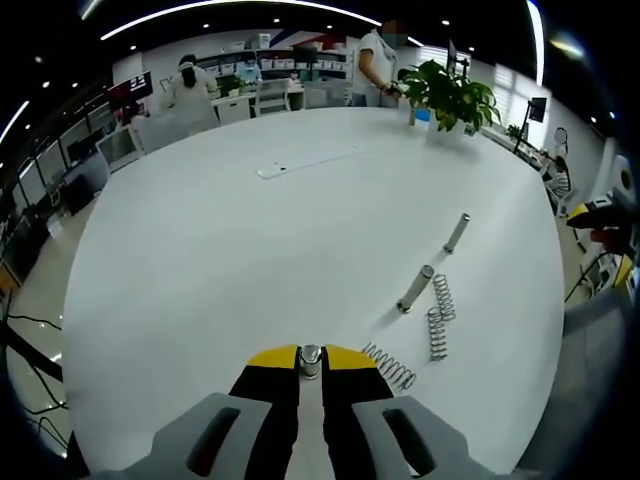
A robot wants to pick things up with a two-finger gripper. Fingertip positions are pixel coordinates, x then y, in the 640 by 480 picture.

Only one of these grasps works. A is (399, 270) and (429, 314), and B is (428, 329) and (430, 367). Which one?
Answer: A

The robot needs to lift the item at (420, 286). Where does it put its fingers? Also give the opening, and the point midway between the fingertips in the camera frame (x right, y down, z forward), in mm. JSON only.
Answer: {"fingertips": [[411, 276], [416, 307]], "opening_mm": 33, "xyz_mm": [87, 36, 170]}

